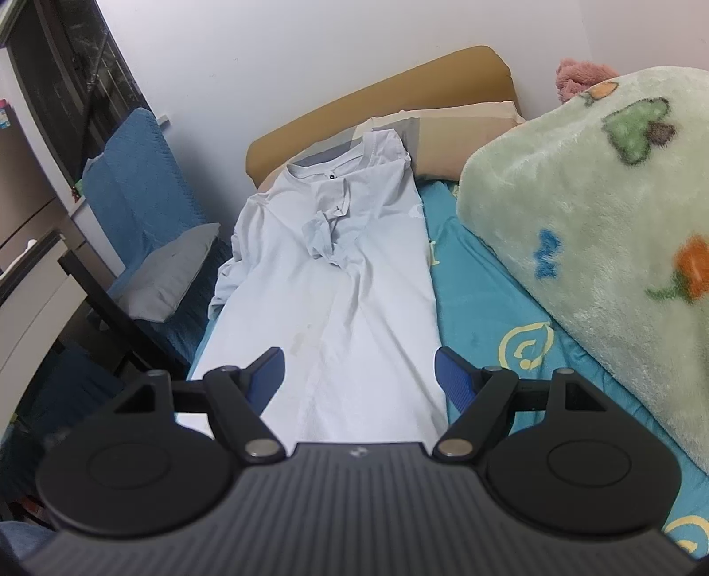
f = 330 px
Report the depth value at the thick green fleece blanket near (597, 229). Use meters. Leave out the unit. 0.219
The chest near (325, 229) is how far from the camera (meters)? Leave out the unit. 0.560
Which is more close to camera, the teal bedsheet near (479, 310) or the tan headboard near (398, 83)? teal bedsheet
What distance is the grey cushion near (167, 270) from the camera at (meters)? Leave out the unit. 0.856
Distance from camera to point (534, 291): does it exceed 0.6 metres? (Y/N) N.
How much more distant than point (504, 23) is point (100, 375) (meters)? Leave out the unit. 0.214
Quick one: how much further out is point (104, 199) than point (578, 325) (meters)? Leave out the unit. 0.909
